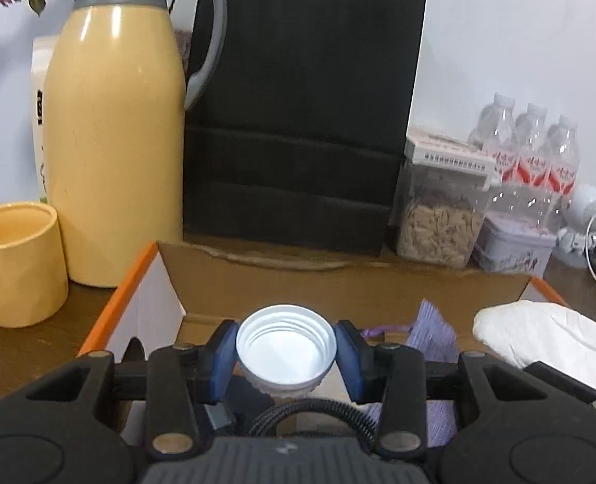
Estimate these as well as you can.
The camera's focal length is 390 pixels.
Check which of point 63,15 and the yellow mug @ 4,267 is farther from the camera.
The more distant is point 63,15.
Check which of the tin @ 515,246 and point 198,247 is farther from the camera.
The more distant is the tin @ 515,246.
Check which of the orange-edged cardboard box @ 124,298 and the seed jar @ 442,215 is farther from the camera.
The more distant is the seed jar.
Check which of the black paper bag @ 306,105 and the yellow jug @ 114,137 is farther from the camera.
The more distant is the black paper bag.
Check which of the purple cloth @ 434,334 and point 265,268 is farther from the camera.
The more distant is point 265,268.
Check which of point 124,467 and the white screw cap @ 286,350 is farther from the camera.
The more distant is the white screw cap @ 286,350.
